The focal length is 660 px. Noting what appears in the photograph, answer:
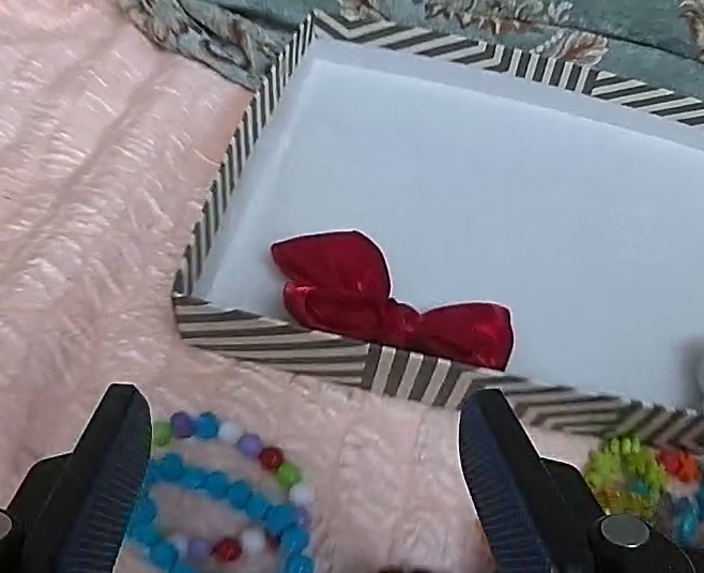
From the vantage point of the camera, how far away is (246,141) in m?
0.314

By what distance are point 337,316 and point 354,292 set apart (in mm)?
20

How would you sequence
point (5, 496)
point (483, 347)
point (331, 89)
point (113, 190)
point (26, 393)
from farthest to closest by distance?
point (331, 89)
point (113, 190)
point (483, 347)
point (26, 393)
point (5, 496)

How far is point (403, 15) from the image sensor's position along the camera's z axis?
42.8 centimetres

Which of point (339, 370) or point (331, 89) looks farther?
point (331, 89)

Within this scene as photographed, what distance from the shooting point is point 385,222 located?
323 mm

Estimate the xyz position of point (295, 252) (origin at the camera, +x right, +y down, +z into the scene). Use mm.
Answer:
(-24, -15, 281)

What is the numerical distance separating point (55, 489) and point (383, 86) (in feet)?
1.151

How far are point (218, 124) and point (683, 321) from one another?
0.276 metres

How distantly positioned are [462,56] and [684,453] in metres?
0.259

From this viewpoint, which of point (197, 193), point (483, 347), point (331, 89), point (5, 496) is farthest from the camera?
point (331, 89)

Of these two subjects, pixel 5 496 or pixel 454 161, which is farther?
pixel 454 161

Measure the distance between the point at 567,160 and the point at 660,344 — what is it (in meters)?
0.128

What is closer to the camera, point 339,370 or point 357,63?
point 339,370

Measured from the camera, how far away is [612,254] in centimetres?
32.6

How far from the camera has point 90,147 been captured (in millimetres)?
343

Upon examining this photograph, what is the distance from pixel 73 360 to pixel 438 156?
218 millimetres

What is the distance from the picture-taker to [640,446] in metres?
0.252

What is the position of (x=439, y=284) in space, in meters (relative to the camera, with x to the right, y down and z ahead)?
(0.040, -0.001, 0.302)

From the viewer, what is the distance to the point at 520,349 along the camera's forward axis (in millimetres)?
284

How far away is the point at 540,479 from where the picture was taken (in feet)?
0.299

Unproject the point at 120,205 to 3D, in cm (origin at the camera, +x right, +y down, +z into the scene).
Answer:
(-10.9, -3.8, 29.6)

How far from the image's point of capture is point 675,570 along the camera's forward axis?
0.070 m
